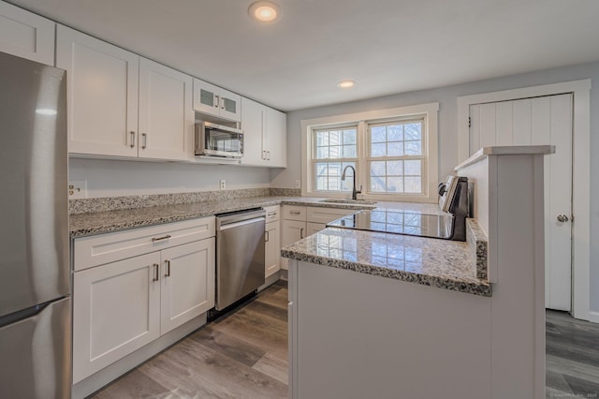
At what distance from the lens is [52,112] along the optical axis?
1097mm

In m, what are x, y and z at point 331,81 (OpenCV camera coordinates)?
(0.32, -1.15, 2.50)

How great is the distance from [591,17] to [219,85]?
2.76m

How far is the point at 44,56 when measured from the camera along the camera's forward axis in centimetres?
143

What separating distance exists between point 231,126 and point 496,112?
266cm

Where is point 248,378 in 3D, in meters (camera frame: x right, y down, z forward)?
(-0.31, 1.08, 1.53)

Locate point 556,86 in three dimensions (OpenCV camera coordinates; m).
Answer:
(2.22, -0.97, 2.20)

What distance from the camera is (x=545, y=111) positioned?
88.7 inches

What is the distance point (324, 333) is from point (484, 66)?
2.55m

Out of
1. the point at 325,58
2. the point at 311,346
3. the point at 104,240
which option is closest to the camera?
the point at 311,346

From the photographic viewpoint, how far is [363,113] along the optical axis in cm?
306

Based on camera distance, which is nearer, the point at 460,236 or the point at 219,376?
the point at 460,236

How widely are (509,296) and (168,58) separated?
97.1 inches

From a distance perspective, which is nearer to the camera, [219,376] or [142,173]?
[219,376]

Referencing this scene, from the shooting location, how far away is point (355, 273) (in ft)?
2.89

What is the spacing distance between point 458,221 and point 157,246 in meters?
1.77

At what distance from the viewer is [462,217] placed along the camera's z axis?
1135mm

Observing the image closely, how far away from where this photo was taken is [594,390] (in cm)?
143

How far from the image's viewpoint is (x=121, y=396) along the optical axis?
1.41 meters

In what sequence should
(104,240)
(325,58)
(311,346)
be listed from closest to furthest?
1. (311,346)
2. (104,240)
3. (325,58)

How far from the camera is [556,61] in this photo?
6.86 ft

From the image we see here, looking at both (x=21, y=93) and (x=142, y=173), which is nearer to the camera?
(x=21, y=93)

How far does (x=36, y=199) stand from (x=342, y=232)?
1339 mm
